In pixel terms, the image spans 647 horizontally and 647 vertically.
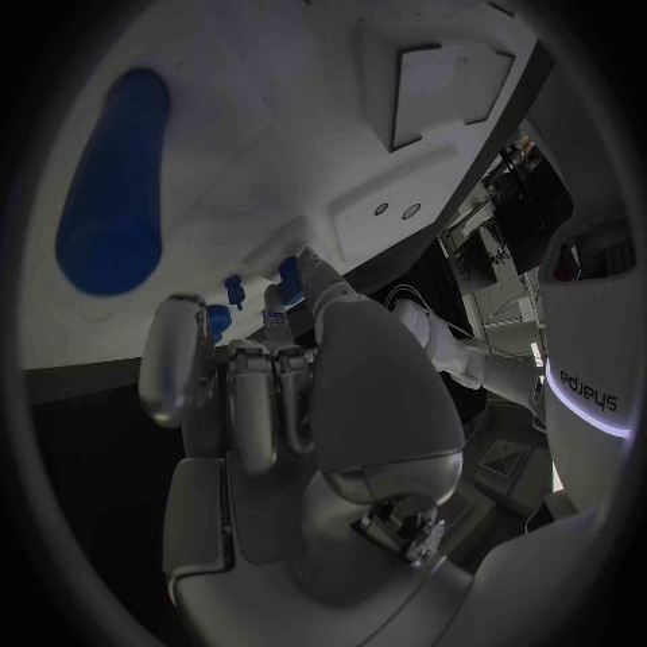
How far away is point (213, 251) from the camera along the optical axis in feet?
0.323

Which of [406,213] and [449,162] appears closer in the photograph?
[449,162]

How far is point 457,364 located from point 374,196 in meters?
0.483

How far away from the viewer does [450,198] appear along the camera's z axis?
0.192m

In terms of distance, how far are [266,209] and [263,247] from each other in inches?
1.16

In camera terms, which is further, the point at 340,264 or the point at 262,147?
the point at 340,264

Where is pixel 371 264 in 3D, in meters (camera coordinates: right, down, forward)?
(0.093, -0.080, 0.305)

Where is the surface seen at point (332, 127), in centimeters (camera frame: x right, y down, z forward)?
(0.6, -7.1, 6.4)

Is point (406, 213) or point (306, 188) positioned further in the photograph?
point (406, 213)

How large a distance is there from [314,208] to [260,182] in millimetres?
45

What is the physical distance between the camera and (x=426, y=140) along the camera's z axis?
0.086 m

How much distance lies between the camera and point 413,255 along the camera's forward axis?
40.4 centimetres

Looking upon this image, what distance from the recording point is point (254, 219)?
94 mm

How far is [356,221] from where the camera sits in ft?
0.453

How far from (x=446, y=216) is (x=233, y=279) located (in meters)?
0.339

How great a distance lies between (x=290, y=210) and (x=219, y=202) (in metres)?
0.045

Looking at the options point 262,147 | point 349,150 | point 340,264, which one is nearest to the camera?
point 262,147

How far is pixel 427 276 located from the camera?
1.141 m

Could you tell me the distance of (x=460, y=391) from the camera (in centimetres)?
105.1

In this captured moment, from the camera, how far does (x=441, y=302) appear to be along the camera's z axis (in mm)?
1113

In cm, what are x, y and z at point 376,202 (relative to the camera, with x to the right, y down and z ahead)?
(4.5, -7.3, 12.4)

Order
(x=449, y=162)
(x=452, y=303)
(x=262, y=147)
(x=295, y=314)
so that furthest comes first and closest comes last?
(x=452, y=303)
(x=295, y=314)
(x=449, y=162)
(x=262, y=147)
